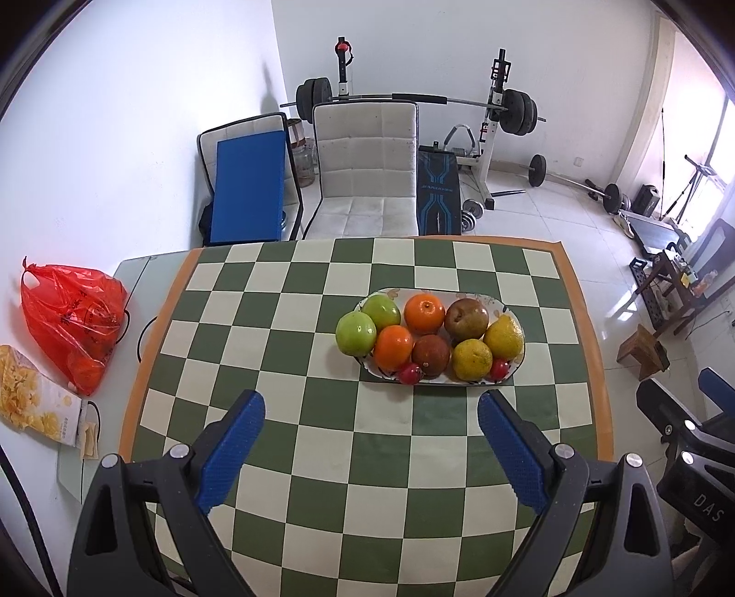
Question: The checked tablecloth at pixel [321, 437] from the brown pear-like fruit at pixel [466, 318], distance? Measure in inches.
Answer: About 10.4 in, straight-line.

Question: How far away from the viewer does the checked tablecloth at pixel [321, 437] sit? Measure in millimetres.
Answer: Roughly 363 mm.

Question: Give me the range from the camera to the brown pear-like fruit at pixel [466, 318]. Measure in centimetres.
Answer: Roughly 38.0 cm.

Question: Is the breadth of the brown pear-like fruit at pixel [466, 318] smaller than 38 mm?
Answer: No

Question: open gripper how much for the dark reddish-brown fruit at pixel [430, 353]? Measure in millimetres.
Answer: Looks like 50 mm.

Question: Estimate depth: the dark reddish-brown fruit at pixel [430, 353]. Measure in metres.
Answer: Depth: 0.360 m.

